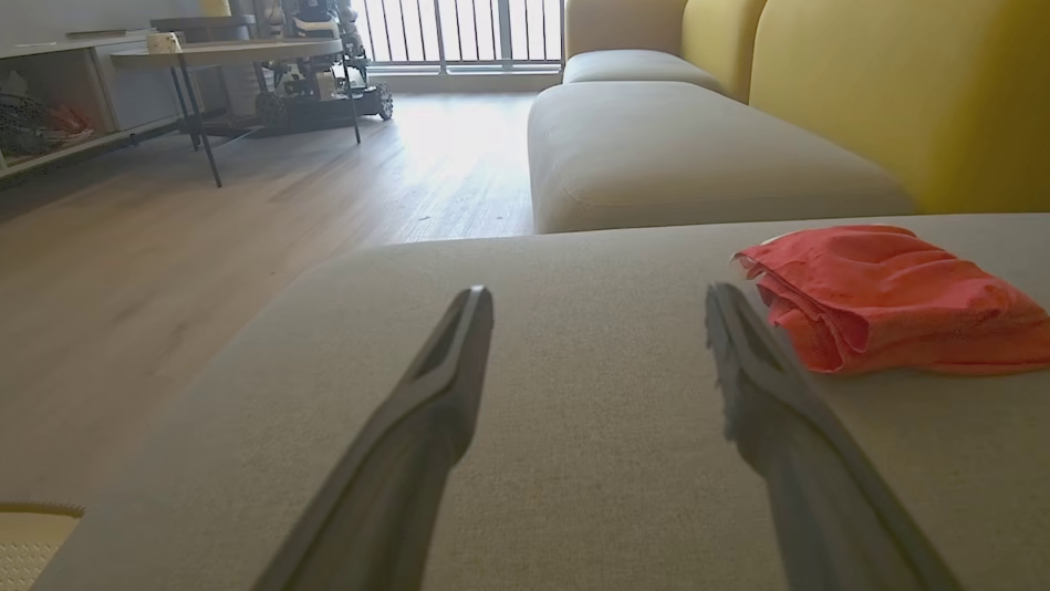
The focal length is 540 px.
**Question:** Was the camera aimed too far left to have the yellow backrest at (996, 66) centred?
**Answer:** Yes.

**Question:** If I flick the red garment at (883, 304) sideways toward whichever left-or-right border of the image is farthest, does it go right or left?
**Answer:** Left.

